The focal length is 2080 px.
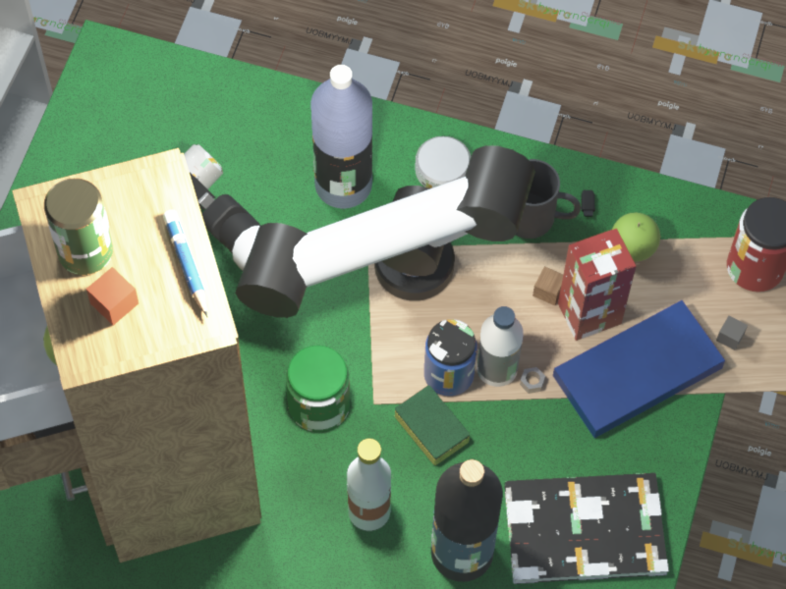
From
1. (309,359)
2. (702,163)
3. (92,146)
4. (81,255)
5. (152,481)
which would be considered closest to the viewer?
(81,255)

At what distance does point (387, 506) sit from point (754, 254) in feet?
2.118

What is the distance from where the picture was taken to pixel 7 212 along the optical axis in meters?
3.149

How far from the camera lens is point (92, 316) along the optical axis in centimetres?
240.5

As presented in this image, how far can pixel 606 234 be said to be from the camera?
9.594ft

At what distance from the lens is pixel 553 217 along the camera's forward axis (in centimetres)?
312.5

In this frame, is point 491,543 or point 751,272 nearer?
point 491,543

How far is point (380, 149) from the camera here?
3.205m

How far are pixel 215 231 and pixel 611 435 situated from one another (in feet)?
2.101

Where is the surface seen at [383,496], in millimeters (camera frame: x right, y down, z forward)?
(-13, 275, 2829)

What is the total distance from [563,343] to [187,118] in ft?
2.255

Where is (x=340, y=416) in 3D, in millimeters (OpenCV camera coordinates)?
(-75, 175, 2972)

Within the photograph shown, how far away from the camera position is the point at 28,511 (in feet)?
9.635

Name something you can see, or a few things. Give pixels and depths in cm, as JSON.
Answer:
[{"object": "bottle", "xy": [368, 487], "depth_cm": 279.4}, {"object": "nut", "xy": [533, 373], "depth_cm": 302.6}]

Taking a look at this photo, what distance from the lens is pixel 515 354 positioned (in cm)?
294.5

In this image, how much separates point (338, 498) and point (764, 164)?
1468mm

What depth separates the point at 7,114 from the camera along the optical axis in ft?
12.475

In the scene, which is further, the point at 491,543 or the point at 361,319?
the point at 361,319
